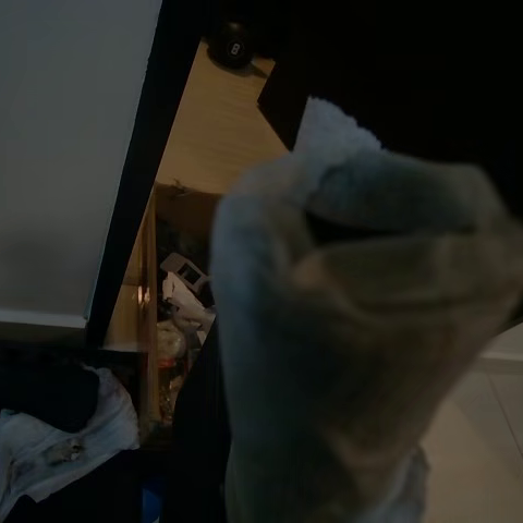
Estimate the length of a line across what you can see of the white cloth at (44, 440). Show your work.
Physical span ≈ 11.1 cm
Edge pixels: (30, 415), (68, 484)
Span in pixels = sqrt((68 - 30)^2 + (484 - 415)^2) = 79 px
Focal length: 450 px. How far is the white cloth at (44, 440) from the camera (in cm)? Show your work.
Distance = focal length * physical span / span in pixels = 450 * 11.1 / 79 = 63.2 cm
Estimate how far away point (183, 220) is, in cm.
86.3
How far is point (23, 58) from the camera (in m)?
0.32
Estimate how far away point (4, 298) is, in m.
0.61
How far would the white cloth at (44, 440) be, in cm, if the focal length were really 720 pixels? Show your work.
Distance = focal length * physical span / span in pixels = 720 * 11.1 / 79 = 101.2 cm
